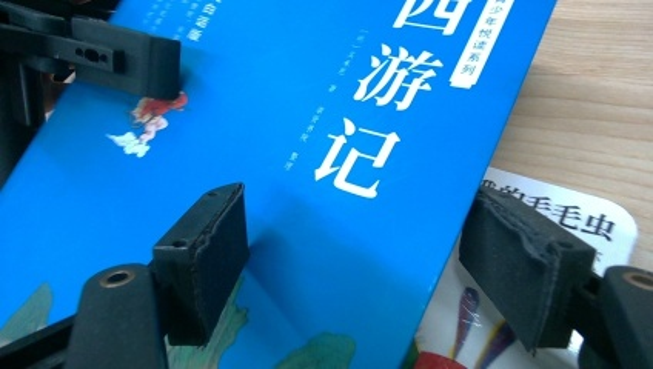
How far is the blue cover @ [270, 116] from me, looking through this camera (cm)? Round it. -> 12 cm
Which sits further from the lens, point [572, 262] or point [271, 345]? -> point [271, 345]
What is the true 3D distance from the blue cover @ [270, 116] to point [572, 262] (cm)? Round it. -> 9 cm
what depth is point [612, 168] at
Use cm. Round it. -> 12 cm
